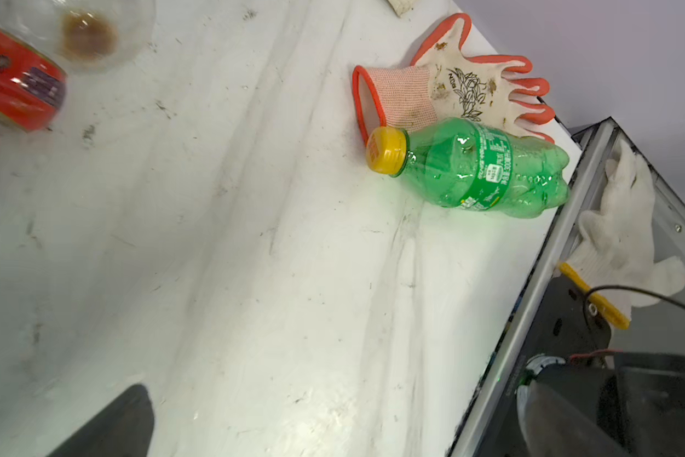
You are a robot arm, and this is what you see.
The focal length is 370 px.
**Question:** Project the centers of the yellow cap at (386, 146) and the glove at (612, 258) onto the image's horizontal axis. Which end of the resulting interval, left or right, comes from the glove?
**Answer:** Right

**Question:** Supposing the image were spun a quarter turn four times, would the yellow cap at (386, 146) lie to the right or left of the glove?
**Answer:** Left

